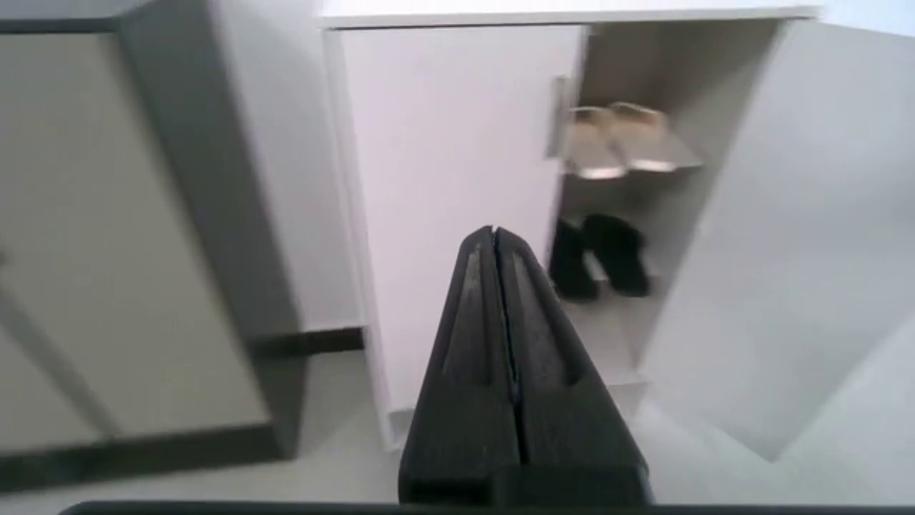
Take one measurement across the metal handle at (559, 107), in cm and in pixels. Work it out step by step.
Real size ≈ 9.1 cm
Edges: (555, 158), (562, 76)
Apparent size = √((562 − 555)² + (158 − 76)²) = 82 px
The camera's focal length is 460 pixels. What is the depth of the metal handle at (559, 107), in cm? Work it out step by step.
Depth = focal length × real size / apparent size = 460 × 9.1 / 82 = 51.0 cm
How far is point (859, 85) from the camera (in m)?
0.45
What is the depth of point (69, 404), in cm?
67.9
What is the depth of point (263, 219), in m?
0.77
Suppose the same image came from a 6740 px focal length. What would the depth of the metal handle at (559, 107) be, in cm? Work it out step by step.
Depth = focal length × real size / apparent size = 6740 × 9.1 / 82 = 748.0 cm
